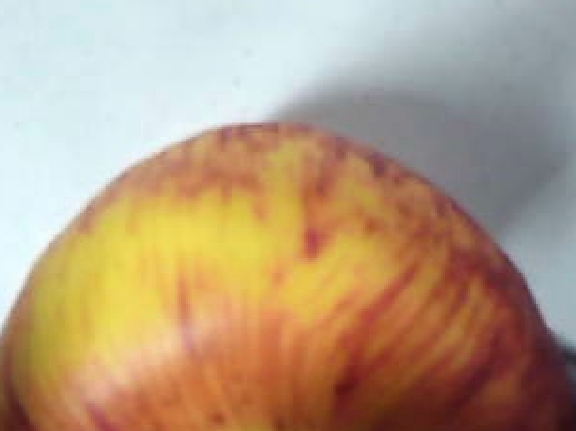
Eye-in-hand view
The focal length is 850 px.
### Estimate the depth separation of pixel [491, 4] relative to pixel [268, 168]. I need it in cm. Digits only.
5.4

### I need the actual distance from pixel [506, 287] to pixel [491, 4], not the on-screen one. I need it in cm. Digits only.
6.7

### How much distance separates the camera from pixel [506, 287]? I need it in cm. Digits only.
9.1

### Estimate depth: pixel [525, 340]. I need it in cm. Digits only.
8.8

### Seen from the camera, which is farther off, pixel [132, 209] or pixel [6, 69]?
pixel [6, 69]

### Could you estimate how far pixel [57, 405] is from the camera? I need it in cm. Digits only.
8.2

### What distance is there between pixel [6, 69] and pixel [268, 168]? I need it in cm. Digits only.
8.2

